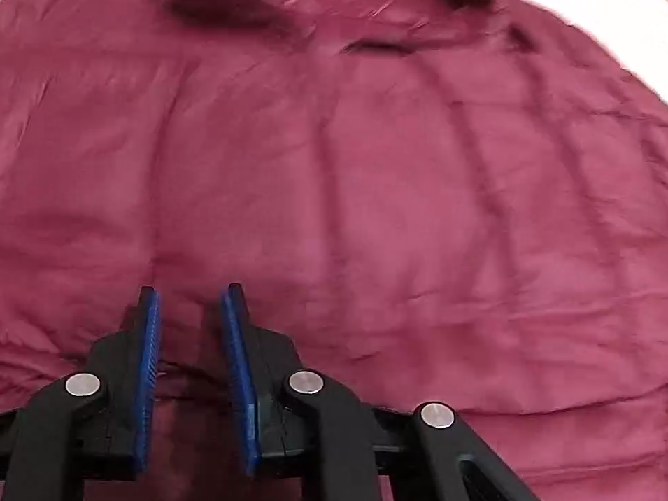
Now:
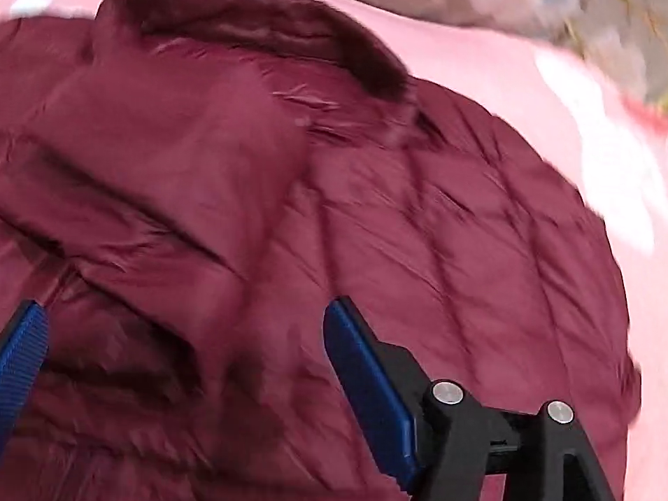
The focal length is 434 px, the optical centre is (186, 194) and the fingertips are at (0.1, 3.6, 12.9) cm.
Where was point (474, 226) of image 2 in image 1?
[595, 127]
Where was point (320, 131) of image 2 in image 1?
[417, 48]
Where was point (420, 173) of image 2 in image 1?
[531, 78]
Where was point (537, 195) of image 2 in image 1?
[635, 100]
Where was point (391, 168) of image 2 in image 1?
[503, 77]
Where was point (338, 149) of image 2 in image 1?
[444, 63]
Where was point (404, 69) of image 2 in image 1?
out of view
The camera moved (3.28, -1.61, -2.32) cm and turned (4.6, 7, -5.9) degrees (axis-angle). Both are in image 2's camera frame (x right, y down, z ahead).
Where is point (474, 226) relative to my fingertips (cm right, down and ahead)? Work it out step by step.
Same point in image 1: (595, 127)
Lens distortion: too large to triangulate
Depth ≈ 19.2 cm
Right of the camera ≈ 15.3 cm
Down from the camera ≈ 1.7 cm
Offset = (right, down, depth) − fingertips = (15.3, 1.7, 19.2) − (0.1, 3.6, 12.9) = (15.2, -1.9, 6.3) cm
Between the fingers? no
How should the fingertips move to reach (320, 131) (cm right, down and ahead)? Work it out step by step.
Same point in image 1: (417, 48)
Lens distortion: too large to triangulate
Depth ≈ 24.1 cm
Right of the camera ≈ 7.8 cm
Down from the camera ≈ -3.6 cm
Offset = (right, down, depth) − fingertips = (7.8, -3.6, 24.1) − (0.1, 3.6, 12.9) = (7.7, -7.2, 11.2) cm
Between the fingers? no
